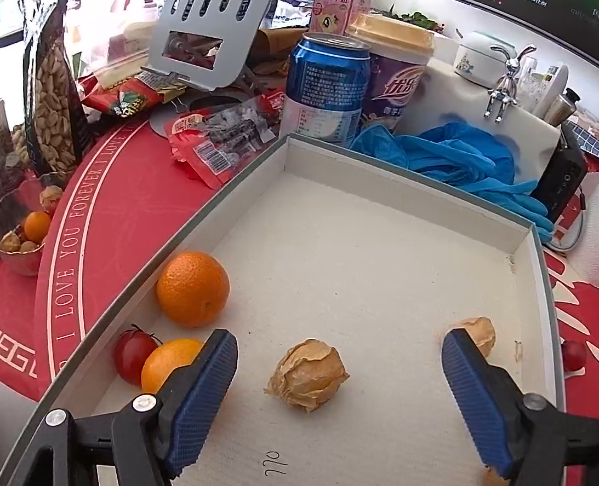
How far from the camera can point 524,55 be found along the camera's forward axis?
0.208 metres

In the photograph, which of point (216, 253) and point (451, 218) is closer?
point (216, 253)

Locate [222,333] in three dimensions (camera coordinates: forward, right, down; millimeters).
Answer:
(109, -26, 30)

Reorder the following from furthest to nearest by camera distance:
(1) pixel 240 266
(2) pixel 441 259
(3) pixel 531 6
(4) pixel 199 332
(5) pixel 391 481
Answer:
1. (3) pixel 531 6
2. (2) pixel 441 259
3. (1) pixel 240 266
4. (4) pixel 199 332
5. (5) pixel 391 481

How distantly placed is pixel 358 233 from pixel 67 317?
7.65 inches

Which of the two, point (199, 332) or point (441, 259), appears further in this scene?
point (441, 259)

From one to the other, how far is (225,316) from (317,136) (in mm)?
155

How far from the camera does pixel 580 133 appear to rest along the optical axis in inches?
41.64

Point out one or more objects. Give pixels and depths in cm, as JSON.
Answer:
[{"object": "husked physalis", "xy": [306, 381], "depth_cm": 12.3}, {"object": "cherry tomato", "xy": [131, 354], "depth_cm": 12.4}, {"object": "white tray", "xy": [379, 201], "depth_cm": 25.5}]

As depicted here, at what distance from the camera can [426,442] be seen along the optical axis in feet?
0.421

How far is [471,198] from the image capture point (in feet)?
0.739

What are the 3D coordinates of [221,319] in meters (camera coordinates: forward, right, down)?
(0.167, -0.041, 0.039)

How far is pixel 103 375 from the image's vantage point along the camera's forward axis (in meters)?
0.122

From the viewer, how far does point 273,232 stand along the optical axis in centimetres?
21.9

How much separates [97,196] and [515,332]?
1.038ft

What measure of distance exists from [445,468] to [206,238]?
0.173m

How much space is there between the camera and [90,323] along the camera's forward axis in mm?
155

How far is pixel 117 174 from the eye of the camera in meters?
0.252
